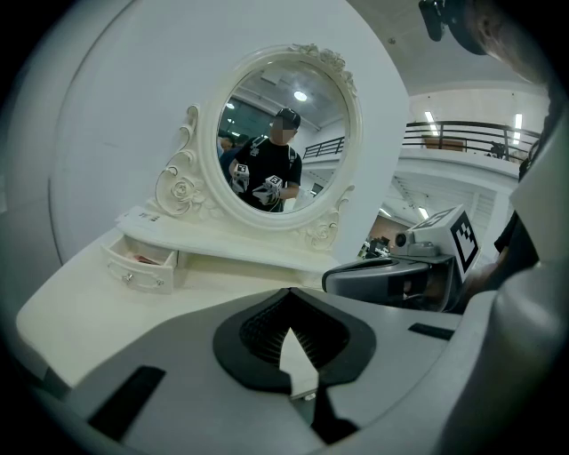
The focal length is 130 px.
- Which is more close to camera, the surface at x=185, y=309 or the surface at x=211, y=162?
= surface at x=185, y=309
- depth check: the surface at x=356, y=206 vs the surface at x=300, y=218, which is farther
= surface at x=356, y=206
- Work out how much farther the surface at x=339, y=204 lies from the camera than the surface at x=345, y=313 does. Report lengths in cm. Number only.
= 44.9
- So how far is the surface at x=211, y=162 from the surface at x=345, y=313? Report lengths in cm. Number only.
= 40.8
